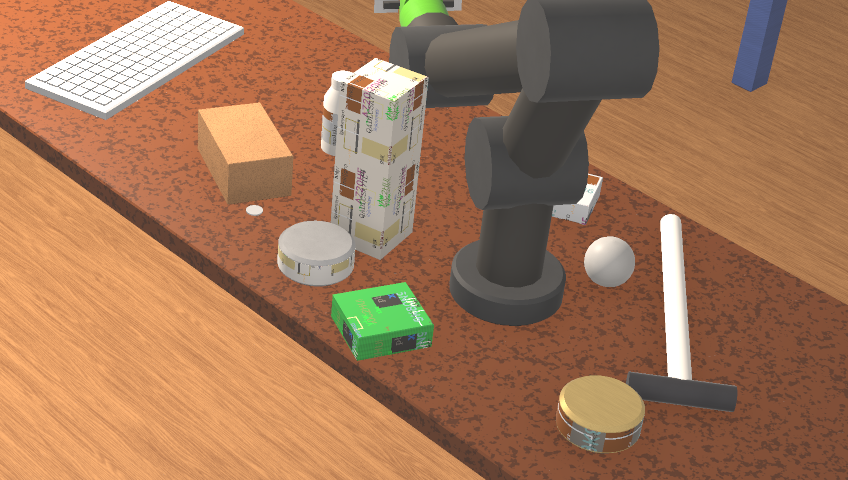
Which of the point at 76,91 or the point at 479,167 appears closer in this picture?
the point at 479,167

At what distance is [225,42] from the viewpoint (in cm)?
213.9

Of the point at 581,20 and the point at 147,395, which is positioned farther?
the point at 147,395

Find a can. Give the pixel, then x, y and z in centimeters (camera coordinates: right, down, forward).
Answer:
(600, 414), at (17.2, 17.0, 151.5)

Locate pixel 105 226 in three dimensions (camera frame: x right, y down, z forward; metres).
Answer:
(-0.591, -0.025, 2.894)

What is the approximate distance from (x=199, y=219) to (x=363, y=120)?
0.248 meters

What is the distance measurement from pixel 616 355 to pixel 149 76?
752 millimetres

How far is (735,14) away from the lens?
391.3 centimetres

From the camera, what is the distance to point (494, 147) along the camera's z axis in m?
1.573

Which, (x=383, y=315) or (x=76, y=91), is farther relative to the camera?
(x=76, y=91)

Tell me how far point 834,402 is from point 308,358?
118.5 centimetres

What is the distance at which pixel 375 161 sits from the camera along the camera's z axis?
5.555ft

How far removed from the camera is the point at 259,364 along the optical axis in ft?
8.543

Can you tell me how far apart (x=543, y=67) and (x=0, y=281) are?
1588 mm

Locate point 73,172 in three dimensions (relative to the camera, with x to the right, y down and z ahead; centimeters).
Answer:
(-42.2, -8.1, 187.8)

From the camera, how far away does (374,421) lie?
2.512 m

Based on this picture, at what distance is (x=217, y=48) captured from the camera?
212.6 centimetres

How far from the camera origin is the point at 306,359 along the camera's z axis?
2.626m
